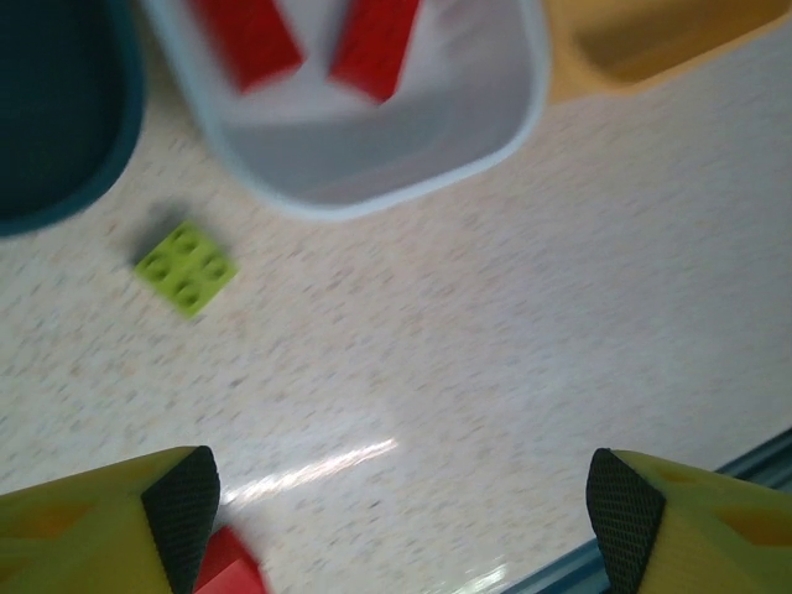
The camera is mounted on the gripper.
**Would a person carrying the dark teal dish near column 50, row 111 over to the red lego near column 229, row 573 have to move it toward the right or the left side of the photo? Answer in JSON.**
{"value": "right"}

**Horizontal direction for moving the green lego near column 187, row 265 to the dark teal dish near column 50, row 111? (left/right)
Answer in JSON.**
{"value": "left"}

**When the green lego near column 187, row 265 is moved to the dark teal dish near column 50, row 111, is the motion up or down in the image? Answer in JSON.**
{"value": "up"}

